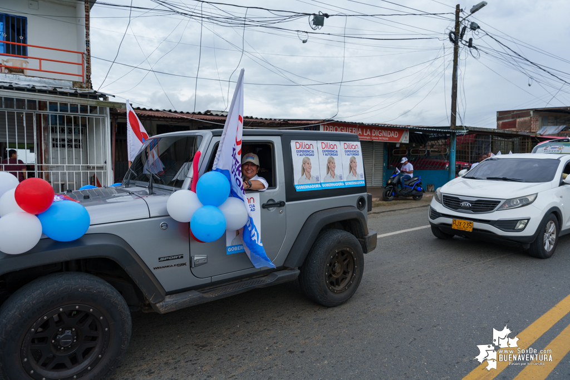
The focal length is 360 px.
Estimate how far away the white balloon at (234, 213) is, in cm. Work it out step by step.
Edges: (228, 197), (239, 228)
Real size ≈ 27.4 cm
Apparent size = √((239 - 228)² + (228 - 197)²) = 33 px
Depth = focal length × real size / apparent size = 360 × 27.4 / 33 = 298.9 cm
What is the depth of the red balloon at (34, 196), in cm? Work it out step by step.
Edges: (14, 195), (54, 195)
Real size ≈ 24.3 cm
Apparent size = 54 - 14 = 40 px
Depth = focal length × real size / apparent size = 360 × 24.3 / 40 = 218.7 cm
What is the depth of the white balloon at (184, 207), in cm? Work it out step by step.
Edges: (194, 192), (173, 218)
Real size ≈ 25.5 cm
Apparent size = √((194 - 173)² + (218 - 192)²) = 33 px
Depth = focal length × real size / apparent size = 360 × 25.5 / 33 = 278.2 cm
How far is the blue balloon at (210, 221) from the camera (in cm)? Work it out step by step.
Edges: (207, 205), (207, 242)
Real size ≈ 27.6 cm
Apparent size = 242 - 205 = 37 px
Depth = focal length × real size / apparent size = 360 × 27.6 / 37 = 268.5 cm
